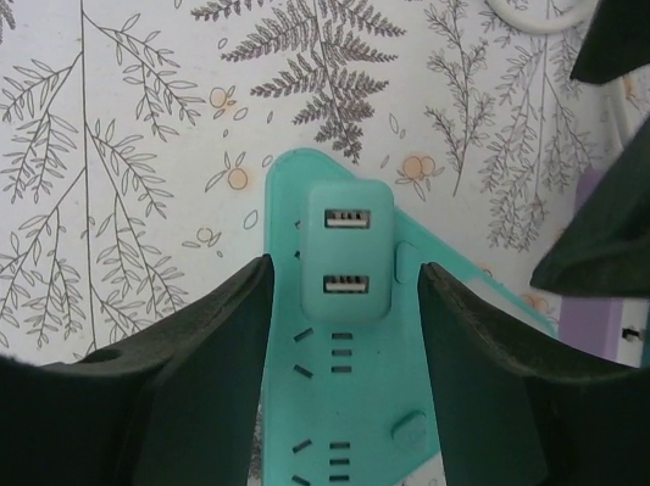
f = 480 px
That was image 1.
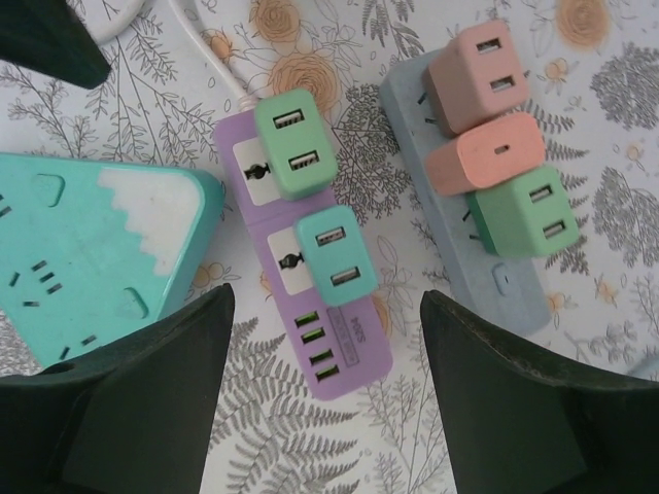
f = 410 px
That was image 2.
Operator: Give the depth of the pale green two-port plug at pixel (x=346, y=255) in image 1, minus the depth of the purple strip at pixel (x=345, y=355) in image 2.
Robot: -2.5 inches
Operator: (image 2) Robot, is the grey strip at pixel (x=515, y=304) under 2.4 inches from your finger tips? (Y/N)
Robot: N
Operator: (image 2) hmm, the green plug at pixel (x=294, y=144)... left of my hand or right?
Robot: left
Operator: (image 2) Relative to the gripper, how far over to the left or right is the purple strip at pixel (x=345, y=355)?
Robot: right: 0.4 inches
